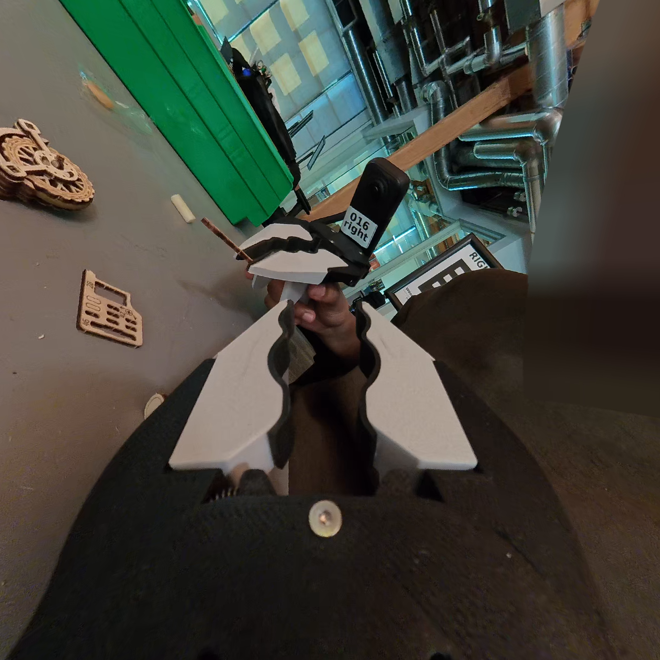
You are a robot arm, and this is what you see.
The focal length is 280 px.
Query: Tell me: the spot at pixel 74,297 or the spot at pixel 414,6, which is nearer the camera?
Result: the spot at pixel 74,297
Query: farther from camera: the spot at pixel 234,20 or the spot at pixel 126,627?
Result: the spot at pixel 234,20
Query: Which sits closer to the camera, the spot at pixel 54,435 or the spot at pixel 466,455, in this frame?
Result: the spot at pixel 466,455
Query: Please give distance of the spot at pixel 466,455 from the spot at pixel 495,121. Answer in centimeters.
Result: 327.4cm
